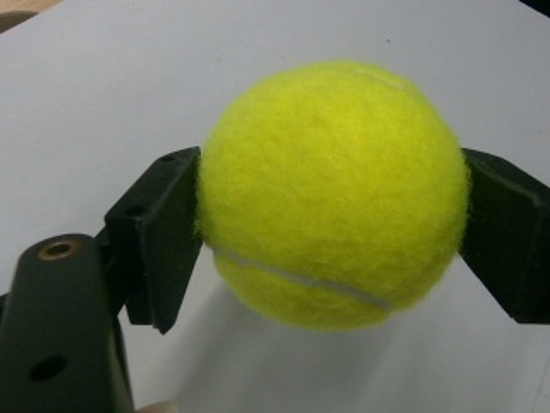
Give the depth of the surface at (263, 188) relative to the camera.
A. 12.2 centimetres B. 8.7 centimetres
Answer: B
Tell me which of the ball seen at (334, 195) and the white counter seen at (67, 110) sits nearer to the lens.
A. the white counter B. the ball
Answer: B
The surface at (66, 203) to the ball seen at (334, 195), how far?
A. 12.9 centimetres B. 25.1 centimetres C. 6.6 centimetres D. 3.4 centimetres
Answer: A
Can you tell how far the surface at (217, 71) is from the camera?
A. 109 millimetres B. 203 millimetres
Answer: B
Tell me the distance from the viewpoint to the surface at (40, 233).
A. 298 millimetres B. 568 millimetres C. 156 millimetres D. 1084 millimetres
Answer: C
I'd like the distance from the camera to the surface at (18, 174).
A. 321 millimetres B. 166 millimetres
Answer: B
